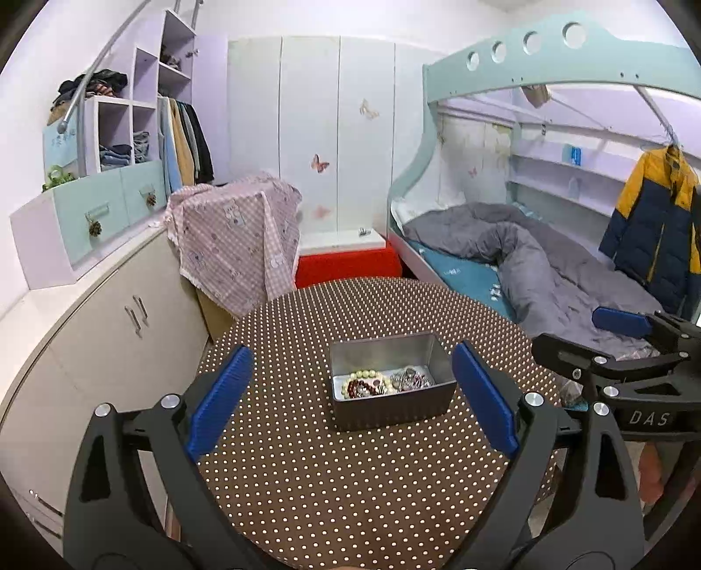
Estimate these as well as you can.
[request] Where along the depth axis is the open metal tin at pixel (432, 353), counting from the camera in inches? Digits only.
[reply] 14.0
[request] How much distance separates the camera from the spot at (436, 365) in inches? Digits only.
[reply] 13.2
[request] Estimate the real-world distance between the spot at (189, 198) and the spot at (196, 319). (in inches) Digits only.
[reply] 23.6
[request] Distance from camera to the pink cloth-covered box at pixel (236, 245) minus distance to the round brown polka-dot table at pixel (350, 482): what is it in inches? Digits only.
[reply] 35.1
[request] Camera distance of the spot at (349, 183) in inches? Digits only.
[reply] 71.8
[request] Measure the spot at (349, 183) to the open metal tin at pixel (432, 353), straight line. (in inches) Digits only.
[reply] 64.7
